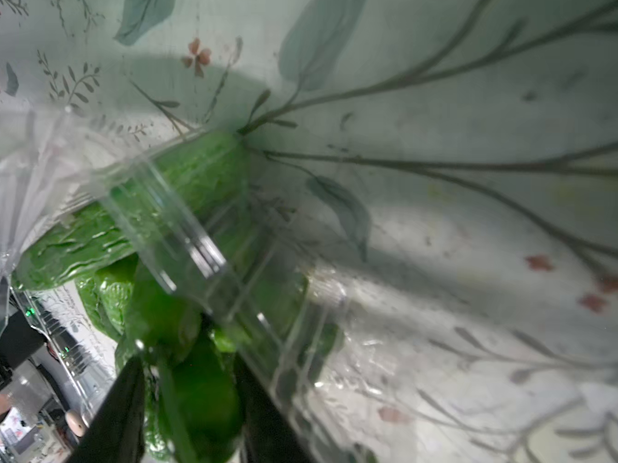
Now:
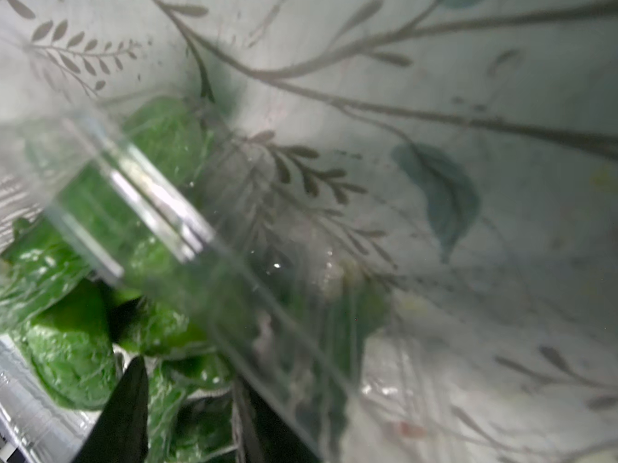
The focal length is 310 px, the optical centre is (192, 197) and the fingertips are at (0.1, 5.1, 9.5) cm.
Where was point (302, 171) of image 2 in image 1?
[258, 201]
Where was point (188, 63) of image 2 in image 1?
[175, 135]
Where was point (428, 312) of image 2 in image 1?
[369, 304]
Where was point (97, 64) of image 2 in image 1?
[124, 140]
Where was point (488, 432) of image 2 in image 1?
[453, 414]
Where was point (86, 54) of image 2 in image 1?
[118, 134]
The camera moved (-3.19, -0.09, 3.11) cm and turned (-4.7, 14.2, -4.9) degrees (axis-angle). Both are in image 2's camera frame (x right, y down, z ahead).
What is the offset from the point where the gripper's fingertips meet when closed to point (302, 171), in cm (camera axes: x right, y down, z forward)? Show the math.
In image 1: (258, 201)
Lens distortion: small
With the camera's turn undone = (258, 201) rotated by (4.7, -14.2, 4.9) degrees = (181, 178)
Shift in x = 181 - 302 = -121 px
Pixels from centre = 181 - 192 = -11 px
Depth = (focal length × move right - pixels from centre × move ahead) / shift = (310 × (-3.19) - (-11) × 3.11) / (-121) = (-988.9 - (-34.21)) / (-121) = -954.69 / (-121) = 7.9 cm
Right of the camera = (x - centre x) × depth / focal length = (302 - 192) × 7.9 / 310 = 2.8 cm
Down from the camera = (y - centre y) × depth / focal length = (171 - 197) × 7.9 / 310 = -0.7 cm
From the fingertips = (right, down, depth) - fingertips = (2.8, -0.7, 7.9) - (0.1, 5.1, 9.5) = (2.7, -5.8, -1.6) cm
Between the fingers? no
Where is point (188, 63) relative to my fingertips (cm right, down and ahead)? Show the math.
In image 1: (175, 135)
Lens distortion: small
With the camera's turn undone = (175, 135) rotated by (4.7, -14.2, 4.9) degrees = (101, 100)
Shift in x = 101 - 188 = -87 px
Pixels from centre = 101 - 192 = -91 px
Depth = (focal length × move right - pixels from centre × move ahead) / shift = (310 × (-3.19) - (-91) × 3.11) / (-87) = (-988.9 - (-283.01)) / (-87) = -705.89 / (-87) = 8.1 cm
Right of the camera ≈ -0.1 cm
Down from the camera ≈ -3.3 cm
From the fingertips = (right, down, depth) - fingertips = (-0.1, -3.3, 8.1) - (0.1, 5.1, 9.5) = (-0.2, -8.4, -1.4) cm
Between the fingers? no
